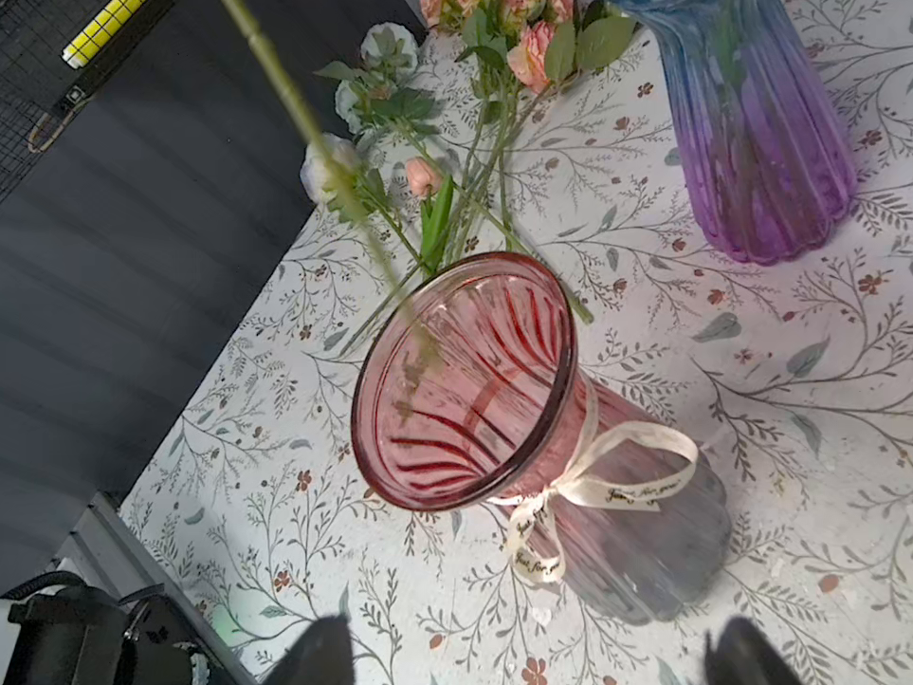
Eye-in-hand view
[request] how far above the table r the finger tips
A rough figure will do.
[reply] about 290 mm
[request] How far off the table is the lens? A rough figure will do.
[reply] about 382 mm
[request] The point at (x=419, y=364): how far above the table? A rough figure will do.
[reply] about 197 mm
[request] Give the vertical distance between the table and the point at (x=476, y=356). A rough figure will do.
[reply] about 180 mm
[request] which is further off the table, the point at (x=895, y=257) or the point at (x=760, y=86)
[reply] the point at (x=760, y=86)
